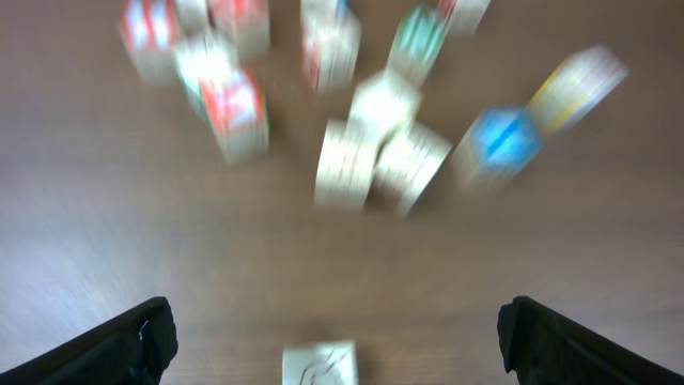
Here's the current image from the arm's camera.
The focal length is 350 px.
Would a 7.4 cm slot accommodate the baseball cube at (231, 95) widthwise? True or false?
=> True.
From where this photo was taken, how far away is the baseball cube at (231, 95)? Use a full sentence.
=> Seen from the camera, the baseball cube at (231, 95) lies at a depth of 19.9 cm.
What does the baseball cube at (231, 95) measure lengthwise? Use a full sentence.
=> In real life, the baseball cube at (231, 95) is about 4.7 cm long.
